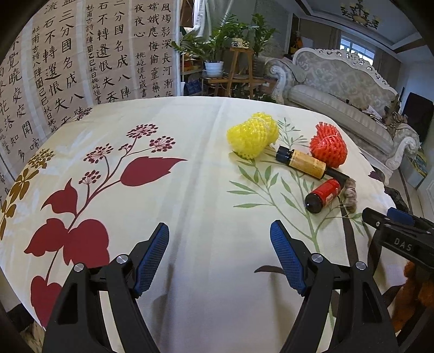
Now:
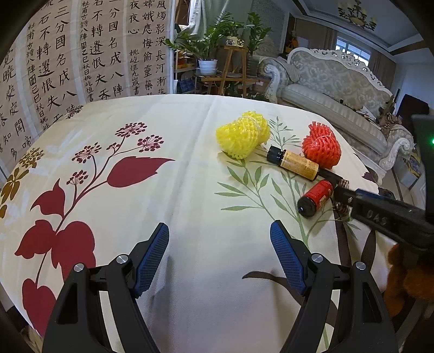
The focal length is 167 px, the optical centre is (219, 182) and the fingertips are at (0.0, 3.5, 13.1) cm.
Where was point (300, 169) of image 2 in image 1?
[308, 168]
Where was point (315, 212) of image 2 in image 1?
[321, 209]
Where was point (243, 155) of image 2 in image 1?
[253, 155]
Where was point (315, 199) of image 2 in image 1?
[322, 196]
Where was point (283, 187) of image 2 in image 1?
[292, 186]
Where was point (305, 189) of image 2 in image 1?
[313, 187]
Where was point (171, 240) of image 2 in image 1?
[180, 238]
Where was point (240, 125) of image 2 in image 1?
[250, 125]
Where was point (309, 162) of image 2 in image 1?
[317, 161]
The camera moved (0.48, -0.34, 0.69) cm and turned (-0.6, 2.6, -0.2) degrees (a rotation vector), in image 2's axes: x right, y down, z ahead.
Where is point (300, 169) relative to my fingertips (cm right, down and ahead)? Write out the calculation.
Match in image 1: (308, 168)
Lens distortion: too large to triangulate
Depth by eye: about 19.2 cm
Right of the camera: about 10.2 cm
Down from the camera: about -1.7 cm
From the fingertips = (right, down, depth) - fingertips = (10.2, -1.7, 19.2) - (0.0, 3.5, 13.1) = (10.2, -5.2, 6.1) cm
If I closed now, would that point be between the fingertips? no
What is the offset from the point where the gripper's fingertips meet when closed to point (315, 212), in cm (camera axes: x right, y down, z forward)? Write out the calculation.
Match in image 1: (321, 209)
Lens distortion: too large to triangulate
Depth by eye: about 14.7 cm
Right of the camera: about 9.8 cm
Down from the camera: about 3.0 cm
From the fingertips = (right, down, depth) - fingertips = (9.8, 3.0, 14.7) - (0.0, 3.5, 13.1) = (9.8, -0.5, 1.6) cm
If I closed now, would that point be between the fingertips? no
